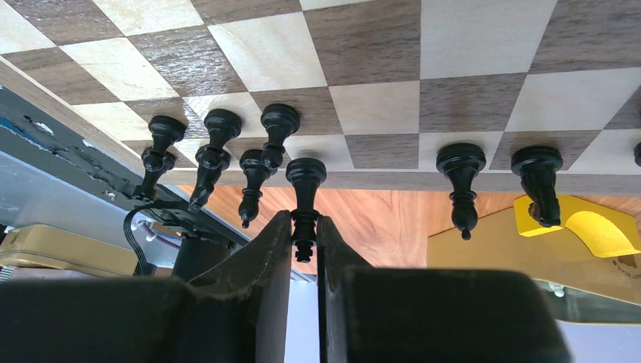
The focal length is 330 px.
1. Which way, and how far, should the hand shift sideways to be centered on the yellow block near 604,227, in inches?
Probably 7.7in to the right.
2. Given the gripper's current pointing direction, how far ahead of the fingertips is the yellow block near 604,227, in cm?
It's 3.0cm.
